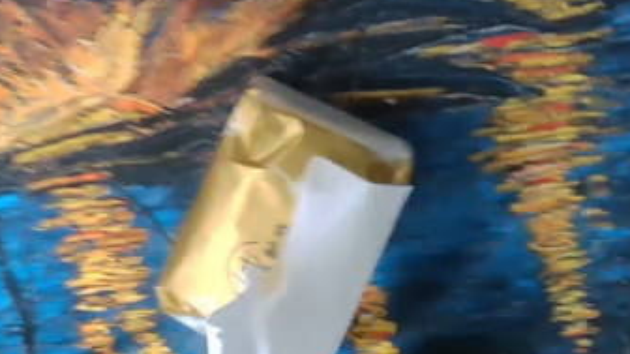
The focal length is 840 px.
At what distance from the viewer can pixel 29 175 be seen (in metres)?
0.449

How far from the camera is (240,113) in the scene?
39.6cm

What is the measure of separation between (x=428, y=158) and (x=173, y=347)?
179 millimetres

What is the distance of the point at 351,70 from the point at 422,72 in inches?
1.37

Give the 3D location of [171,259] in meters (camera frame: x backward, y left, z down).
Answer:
(-0.420, 0.072, 0.041)

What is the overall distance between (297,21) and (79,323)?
0.210 metres

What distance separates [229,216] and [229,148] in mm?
32

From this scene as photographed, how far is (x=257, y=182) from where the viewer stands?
1.280 ft

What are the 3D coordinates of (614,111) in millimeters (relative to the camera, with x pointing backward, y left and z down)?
(-431, -144, -31)

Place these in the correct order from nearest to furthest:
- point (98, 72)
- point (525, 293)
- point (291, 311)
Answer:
point (291, 311)
point (98, 72)
point (525, 293)

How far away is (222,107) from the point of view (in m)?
0.436

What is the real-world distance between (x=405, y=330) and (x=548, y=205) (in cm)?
10.0

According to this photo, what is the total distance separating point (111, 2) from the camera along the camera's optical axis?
421 mm

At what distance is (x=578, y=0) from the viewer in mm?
415

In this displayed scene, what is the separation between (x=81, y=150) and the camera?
0.444 m

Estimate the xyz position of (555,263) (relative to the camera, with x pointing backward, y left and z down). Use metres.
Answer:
(-0.457, -0.125, 0.045)

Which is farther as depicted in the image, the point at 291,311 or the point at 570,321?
the point at 570,321

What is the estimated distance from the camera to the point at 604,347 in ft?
1.544

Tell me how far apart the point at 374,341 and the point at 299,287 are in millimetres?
105

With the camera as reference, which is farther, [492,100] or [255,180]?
[492,100]

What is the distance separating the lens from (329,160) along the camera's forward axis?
0.383m

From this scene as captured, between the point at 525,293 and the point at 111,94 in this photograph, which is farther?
the point at 525,293

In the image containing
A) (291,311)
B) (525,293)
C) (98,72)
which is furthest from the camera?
(525,293)
